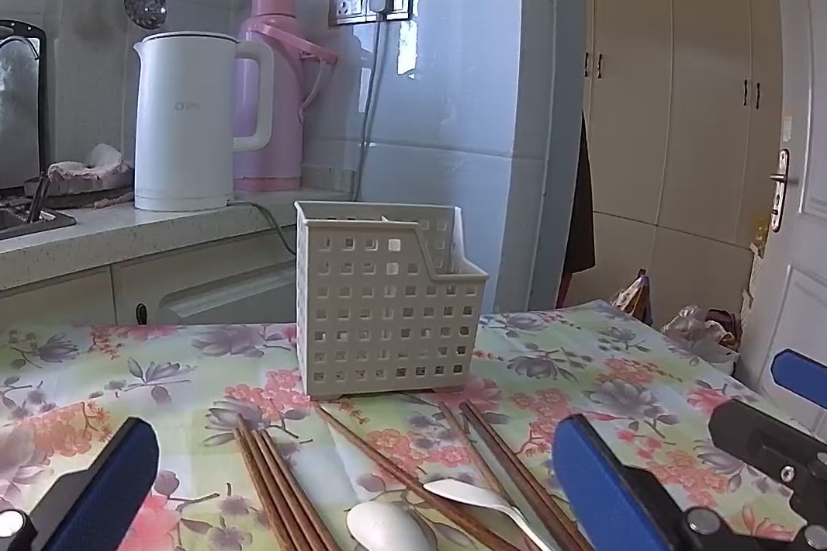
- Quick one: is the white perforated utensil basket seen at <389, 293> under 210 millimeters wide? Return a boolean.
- True
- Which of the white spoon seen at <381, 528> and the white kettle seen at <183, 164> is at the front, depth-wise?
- The white spoon.
